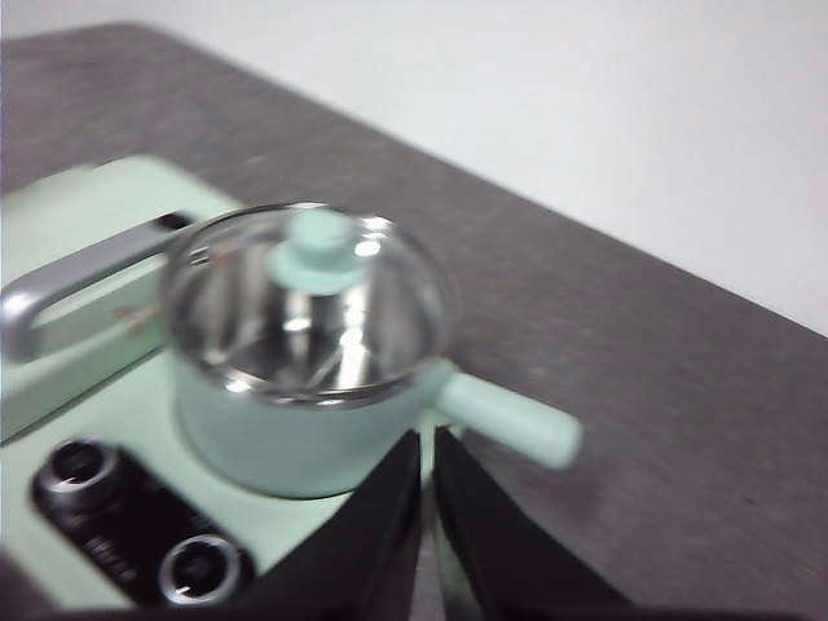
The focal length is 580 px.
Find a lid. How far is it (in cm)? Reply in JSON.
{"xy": [349, 326], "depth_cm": 36.0}
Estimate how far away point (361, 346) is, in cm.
36.2
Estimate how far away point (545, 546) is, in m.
0.08
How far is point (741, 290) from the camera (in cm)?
66.8
